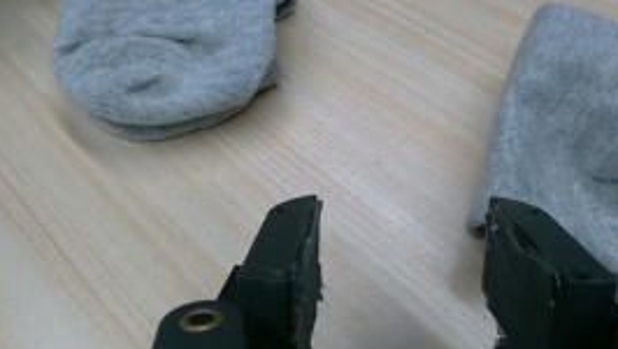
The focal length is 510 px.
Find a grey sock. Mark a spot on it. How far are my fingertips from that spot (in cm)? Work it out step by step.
Where the fingertips would meet: pixel (399, 234), depth: about 11.2 cm
Grey sock: pixel (163, 52), depth: about 16.6 cm
Forward = object depth - fingertip depth = 16.6 - 11.2 = 5.4 cm
Right of the fingertips: about -7.3 cm
Down from the fingertips: about -5.7 cm
Straight-line distance = sqrt(forward^2 + right^2 + down^2) = sqrt(5.4^2 + (-7.3)^2 + (-5.7)^2) = 10.7 cm
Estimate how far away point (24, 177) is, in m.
0.159
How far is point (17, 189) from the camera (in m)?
0.157
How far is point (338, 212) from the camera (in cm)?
14.8
